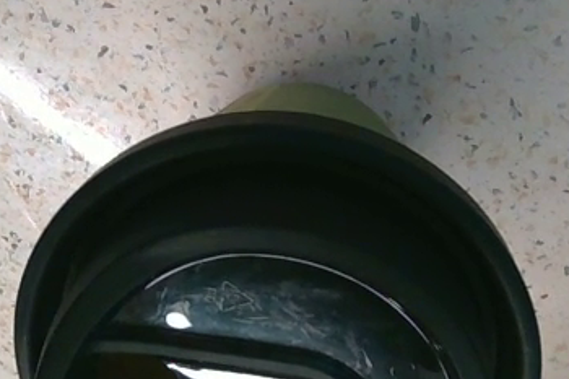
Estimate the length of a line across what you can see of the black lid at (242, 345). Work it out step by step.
Physical span: about 8.6 cm
Edge pixels: (18, 345), (535, 345)
Apparent span = 535 - 18 = 517 px
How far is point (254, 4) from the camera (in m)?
0.192
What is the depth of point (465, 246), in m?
0.098
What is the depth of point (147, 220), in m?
0.093
